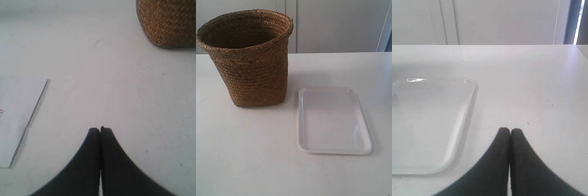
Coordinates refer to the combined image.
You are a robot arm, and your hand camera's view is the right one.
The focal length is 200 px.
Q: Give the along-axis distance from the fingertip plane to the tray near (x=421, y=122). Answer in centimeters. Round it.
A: About 23 cm.
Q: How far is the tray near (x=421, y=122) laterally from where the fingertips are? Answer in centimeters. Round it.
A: Left 16 cm.
